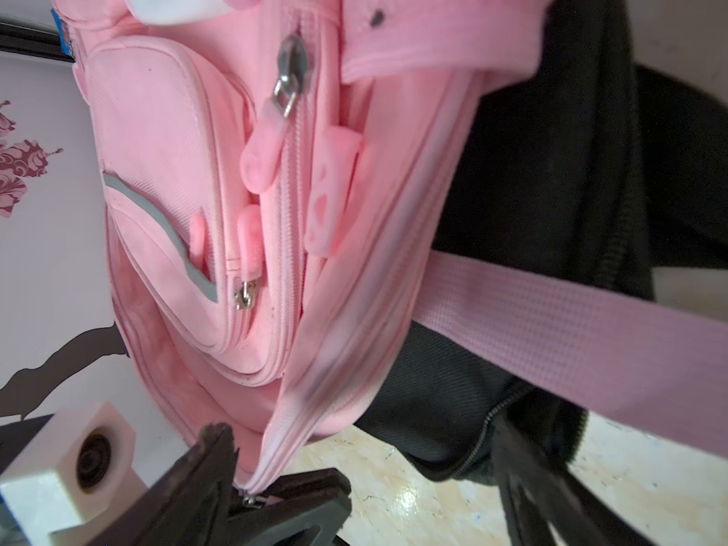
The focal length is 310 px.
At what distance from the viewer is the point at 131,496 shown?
0.475 feet

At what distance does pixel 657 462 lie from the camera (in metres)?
0.114

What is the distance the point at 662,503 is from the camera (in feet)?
0.379

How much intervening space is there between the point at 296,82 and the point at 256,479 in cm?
15.2

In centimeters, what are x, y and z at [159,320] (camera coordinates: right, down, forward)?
(-15.5, 3.3, 23.3)

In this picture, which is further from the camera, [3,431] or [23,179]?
[23,179]

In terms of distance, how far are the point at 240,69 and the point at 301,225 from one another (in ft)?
0.194

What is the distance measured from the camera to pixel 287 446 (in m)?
0.118

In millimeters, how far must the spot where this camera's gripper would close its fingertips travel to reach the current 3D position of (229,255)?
87

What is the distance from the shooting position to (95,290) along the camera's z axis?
567 millimetres

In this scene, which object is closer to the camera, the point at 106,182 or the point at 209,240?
the point at 209,240

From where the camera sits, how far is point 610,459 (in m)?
0.124

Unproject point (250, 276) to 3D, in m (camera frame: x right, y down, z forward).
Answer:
(-0.049, 0.001, 0.133)

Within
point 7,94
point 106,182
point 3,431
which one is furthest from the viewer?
point 7,94

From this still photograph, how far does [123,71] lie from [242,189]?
0.333ft

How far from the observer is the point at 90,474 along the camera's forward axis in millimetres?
122

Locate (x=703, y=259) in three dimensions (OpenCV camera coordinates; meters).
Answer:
(0.102, -0.004, 0.092)

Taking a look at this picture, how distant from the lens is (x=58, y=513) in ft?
0.372

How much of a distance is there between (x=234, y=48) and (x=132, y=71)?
7.7 centimetres

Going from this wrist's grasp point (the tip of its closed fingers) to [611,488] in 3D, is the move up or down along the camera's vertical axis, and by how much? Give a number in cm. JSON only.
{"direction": "down", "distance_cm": 3.3}

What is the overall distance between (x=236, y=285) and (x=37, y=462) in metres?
0.085

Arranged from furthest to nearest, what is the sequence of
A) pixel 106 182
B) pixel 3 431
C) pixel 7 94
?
1. pixel 7 94
2. pixel 106 182
3. pixel 3 431

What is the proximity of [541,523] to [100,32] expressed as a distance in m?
0.282

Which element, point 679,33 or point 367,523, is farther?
point 367,523

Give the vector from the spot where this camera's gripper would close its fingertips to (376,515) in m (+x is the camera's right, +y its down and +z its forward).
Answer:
(0.009, 0.131, 0.152)

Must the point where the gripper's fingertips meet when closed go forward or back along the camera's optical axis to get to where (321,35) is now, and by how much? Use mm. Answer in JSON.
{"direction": "back", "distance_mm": 23}

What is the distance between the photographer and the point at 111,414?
13.2cm
